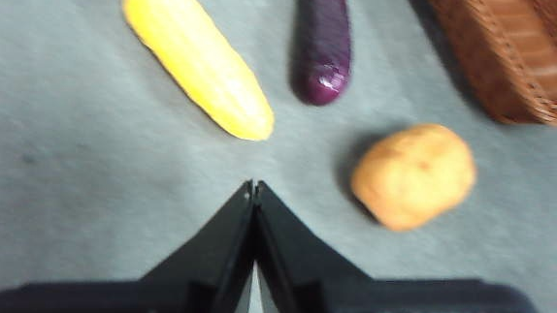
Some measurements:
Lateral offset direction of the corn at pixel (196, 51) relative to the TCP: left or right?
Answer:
Looks like left.
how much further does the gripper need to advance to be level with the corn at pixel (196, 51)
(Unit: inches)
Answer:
About 6.1 inches.
